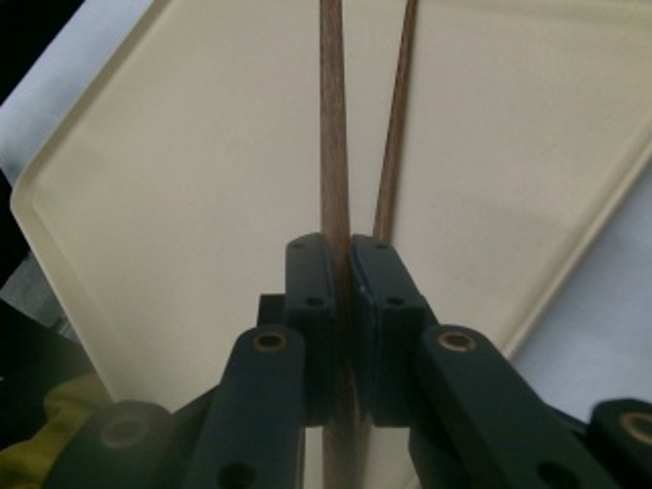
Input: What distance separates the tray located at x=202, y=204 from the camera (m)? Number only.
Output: 0.246
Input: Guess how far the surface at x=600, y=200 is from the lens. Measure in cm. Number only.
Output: 14.9
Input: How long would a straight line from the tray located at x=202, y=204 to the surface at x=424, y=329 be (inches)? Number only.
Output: 7.6
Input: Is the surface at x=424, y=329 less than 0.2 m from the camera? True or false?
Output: true
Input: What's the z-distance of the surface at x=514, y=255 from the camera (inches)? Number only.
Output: 6.2
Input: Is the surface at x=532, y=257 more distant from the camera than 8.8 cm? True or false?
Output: true
